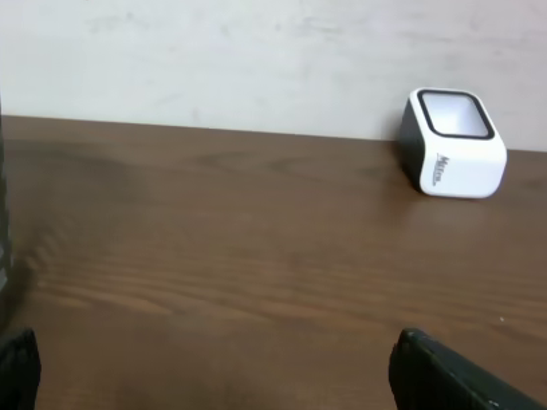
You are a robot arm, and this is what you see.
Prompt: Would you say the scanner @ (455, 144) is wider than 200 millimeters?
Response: no

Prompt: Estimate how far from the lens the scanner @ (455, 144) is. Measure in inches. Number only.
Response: 18.0

